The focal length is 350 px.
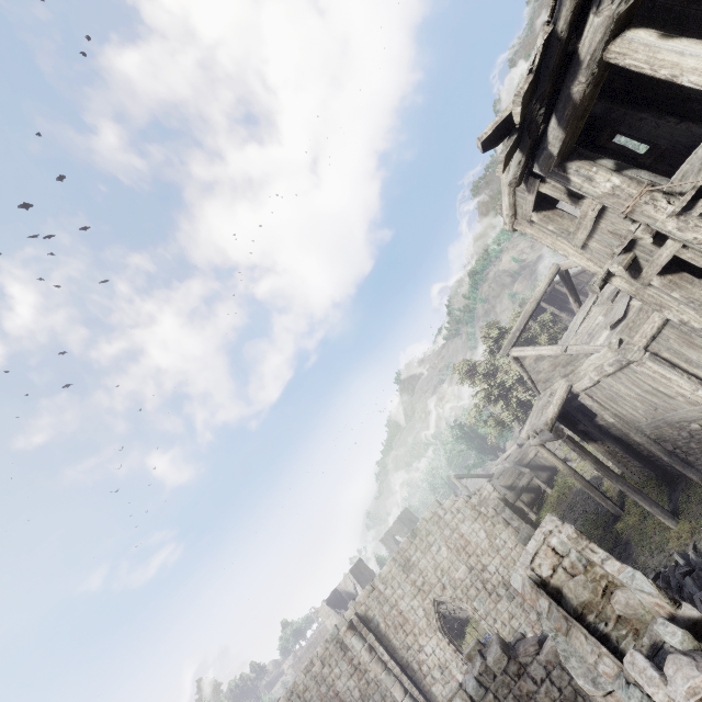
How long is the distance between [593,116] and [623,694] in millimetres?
9525

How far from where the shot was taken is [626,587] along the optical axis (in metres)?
4.87

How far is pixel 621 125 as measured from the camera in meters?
7.00

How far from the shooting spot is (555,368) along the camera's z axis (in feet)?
49.5

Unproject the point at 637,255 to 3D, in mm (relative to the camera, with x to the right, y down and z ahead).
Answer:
(5915, -1979, 7238)

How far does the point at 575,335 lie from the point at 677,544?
8.02 metres

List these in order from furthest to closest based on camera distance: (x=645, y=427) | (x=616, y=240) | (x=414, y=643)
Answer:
(x=414, y=643) → (x=645, y=427) → (x=616, y=240)

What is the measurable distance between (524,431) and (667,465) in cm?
585

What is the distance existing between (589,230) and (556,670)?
1055 centimetres

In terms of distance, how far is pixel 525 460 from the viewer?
101 feet

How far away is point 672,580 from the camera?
34.9 feet

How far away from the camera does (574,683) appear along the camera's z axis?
8523 millimetres

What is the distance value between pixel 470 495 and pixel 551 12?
19780mm

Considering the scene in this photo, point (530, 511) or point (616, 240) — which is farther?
point (530, 511)

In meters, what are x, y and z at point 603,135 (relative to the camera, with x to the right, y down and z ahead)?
(6.51, -5.55, 9.03)

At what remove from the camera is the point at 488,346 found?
28.4 metres

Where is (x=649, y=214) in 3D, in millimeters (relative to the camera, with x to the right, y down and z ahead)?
(5246, -2397, 6160)

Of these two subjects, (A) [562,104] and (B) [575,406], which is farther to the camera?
(B) [575,406]

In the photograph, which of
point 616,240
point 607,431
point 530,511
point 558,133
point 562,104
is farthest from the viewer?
point 530,511

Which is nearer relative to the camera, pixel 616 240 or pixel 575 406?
pixel 616 240

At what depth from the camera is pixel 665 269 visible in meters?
7.25

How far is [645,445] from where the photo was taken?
14.0 m

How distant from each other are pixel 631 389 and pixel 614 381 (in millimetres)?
545
